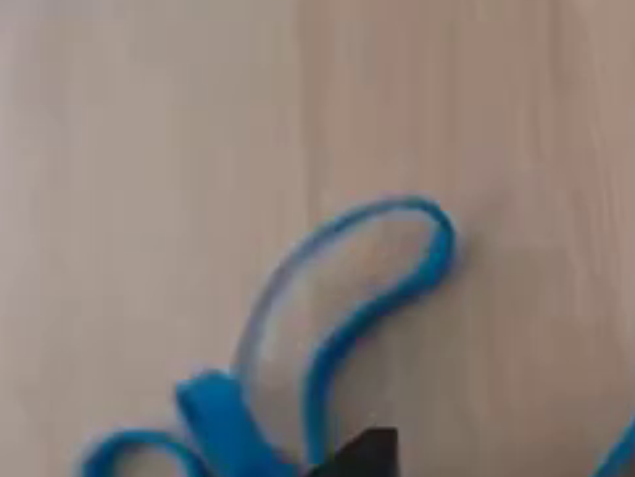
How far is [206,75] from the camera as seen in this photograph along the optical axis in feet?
0.513

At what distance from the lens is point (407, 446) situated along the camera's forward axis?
0.409ft

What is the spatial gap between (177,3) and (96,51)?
0.018 meters

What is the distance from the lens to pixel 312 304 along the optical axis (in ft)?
0.447

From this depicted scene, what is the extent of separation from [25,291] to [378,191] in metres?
0.066

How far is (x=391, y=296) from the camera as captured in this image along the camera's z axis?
13.0cm

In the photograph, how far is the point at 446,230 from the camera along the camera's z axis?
0.129 m

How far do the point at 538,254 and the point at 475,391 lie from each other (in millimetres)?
22

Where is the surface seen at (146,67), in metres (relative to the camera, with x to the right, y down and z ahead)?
(-0.029, -0.030, 0.162)

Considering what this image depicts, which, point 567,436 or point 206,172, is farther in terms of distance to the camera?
point 206,172

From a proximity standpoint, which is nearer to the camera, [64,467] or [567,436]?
[567,436]

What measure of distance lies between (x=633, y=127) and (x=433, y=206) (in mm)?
32

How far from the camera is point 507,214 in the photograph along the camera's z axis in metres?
0.128

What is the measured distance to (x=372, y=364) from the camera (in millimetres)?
130

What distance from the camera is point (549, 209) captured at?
0.126m

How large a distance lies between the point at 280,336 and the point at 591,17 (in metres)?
0.070

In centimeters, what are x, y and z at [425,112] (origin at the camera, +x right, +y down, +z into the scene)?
(1.8, -2.0, 13.8)

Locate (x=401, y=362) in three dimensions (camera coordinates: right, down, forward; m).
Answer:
(0.013, 0.019, 0.128)

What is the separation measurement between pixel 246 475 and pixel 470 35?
77 mm

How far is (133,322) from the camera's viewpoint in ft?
0.486
